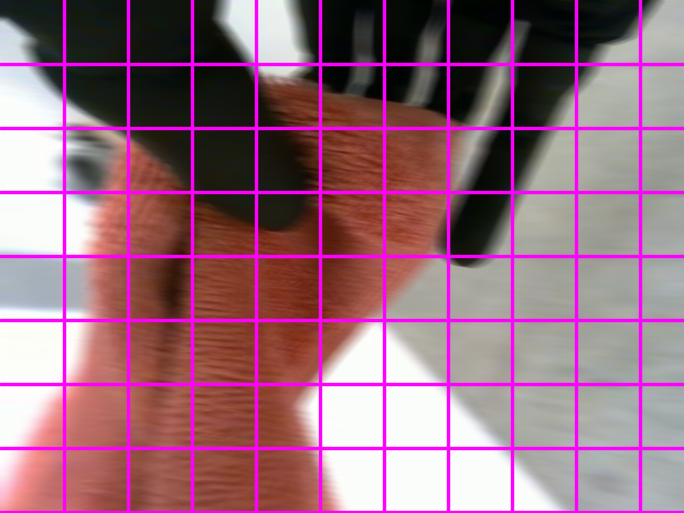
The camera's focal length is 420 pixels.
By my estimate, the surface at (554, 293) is 23.5 inches from the camera.
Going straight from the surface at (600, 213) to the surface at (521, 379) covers 10.2 inches.
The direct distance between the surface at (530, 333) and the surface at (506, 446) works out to 6.6 inches.
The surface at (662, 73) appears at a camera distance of 21.9 inches.
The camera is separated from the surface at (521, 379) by 23.9 inches.
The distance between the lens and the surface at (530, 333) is 24.0 inches.
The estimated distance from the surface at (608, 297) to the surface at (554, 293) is 2.6 inches.
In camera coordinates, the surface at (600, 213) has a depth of 22.7 inches.
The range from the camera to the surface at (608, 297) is 21.9 inches.
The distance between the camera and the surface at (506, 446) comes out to 23.9 inches.
